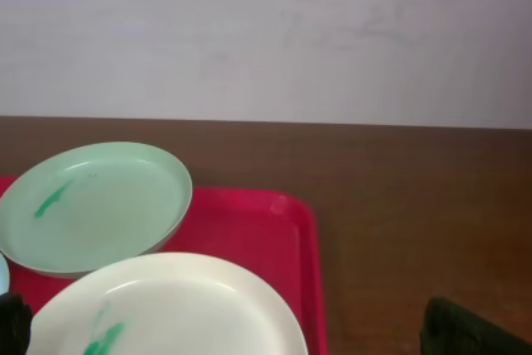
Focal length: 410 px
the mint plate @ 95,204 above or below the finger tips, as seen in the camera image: above
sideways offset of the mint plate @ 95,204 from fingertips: 13.2 cm left
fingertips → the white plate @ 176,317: 22.3 cm
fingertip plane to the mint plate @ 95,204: 29.2 cm
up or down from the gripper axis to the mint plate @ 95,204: down
